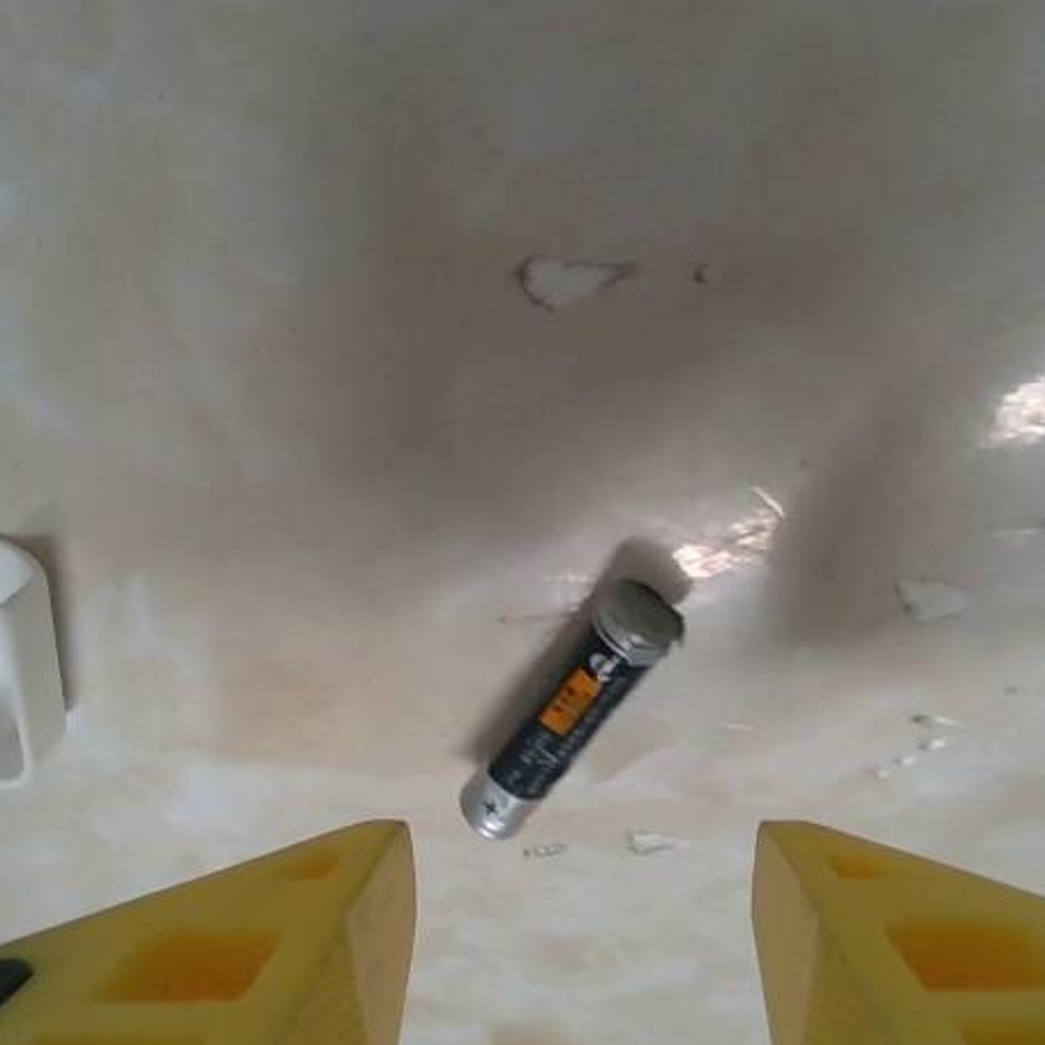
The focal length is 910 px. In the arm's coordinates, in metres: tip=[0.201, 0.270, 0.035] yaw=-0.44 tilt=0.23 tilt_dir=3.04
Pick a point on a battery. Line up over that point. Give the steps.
Battery: pixel (633, 633)
Spot straight below the gripper: (620, 727)
Offset right in the picture ≈ 0.001 m
Offset up in the picture ≈ 0.015 m
Picture right, in the arm's axes = (cos(yaw), sin(yaw)) = (cos(-0.44), sin(-0.44)) = (0.905, -0.426)
Picture up, in the arm's axes = (-sin(yaw), cos(yaw)) = (0.426, 0.905)
Move = offset right × picture right + offset up × picture up = 0.001 × (0.905, -0.426) + 0.015 × (0.426, 0.905) = (0.007, 0.013) m
Target = tip + move = (0.201, 0.270) + (0.007, 0.013) = (0.208, 0.283) m
Distance to move = √(0.007² + 0.013²) = 0.015 m
Lined up to begin with (within 0.02 m)? 0.015 < 0.02, so yes
